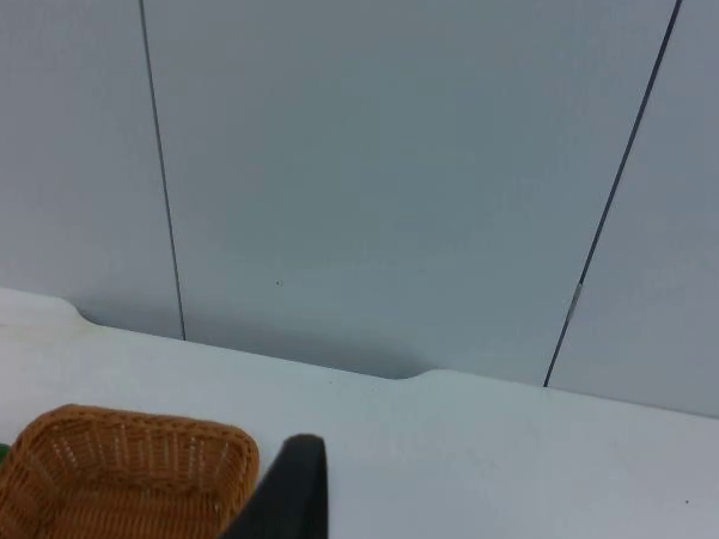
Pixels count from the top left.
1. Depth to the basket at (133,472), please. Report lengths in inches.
It's about 24.0 in away.
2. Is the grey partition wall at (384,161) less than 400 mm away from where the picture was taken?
no
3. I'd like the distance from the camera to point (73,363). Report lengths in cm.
It's about 76.4 cm away.
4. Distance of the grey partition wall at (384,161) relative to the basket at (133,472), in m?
I get 0.340 m.
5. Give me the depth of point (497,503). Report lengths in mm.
That's 659 mm.
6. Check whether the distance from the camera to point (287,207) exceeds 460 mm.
yes
